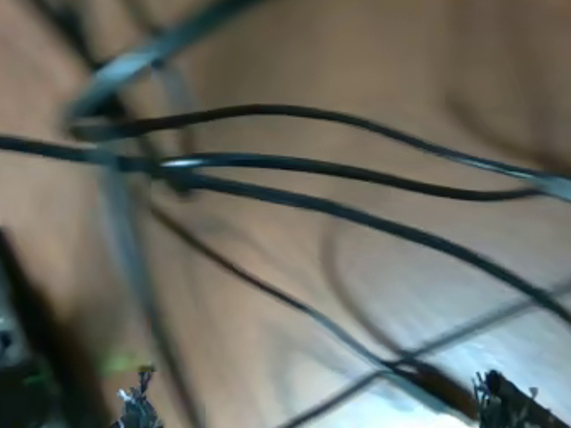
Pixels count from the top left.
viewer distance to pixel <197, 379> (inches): 14.0
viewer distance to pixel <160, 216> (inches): 15.8
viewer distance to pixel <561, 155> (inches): 9.0
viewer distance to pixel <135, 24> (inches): 17.8
